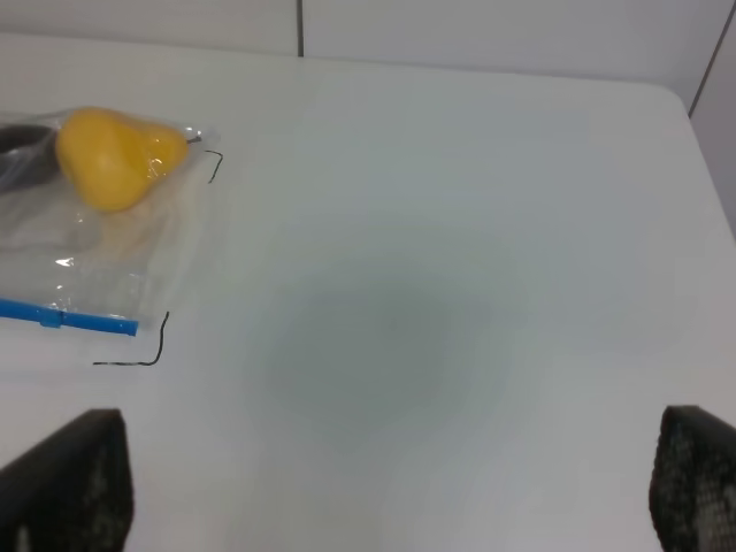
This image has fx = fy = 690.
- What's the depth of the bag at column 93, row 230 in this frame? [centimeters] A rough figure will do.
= 54
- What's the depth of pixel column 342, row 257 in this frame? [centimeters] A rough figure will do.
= 51
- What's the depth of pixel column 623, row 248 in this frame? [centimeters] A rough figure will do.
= 51
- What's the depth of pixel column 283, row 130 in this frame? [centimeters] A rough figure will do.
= 62
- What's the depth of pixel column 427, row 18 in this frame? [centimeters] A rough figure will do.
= 67
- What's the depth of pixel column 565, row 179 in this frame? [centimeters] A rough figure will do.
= 57
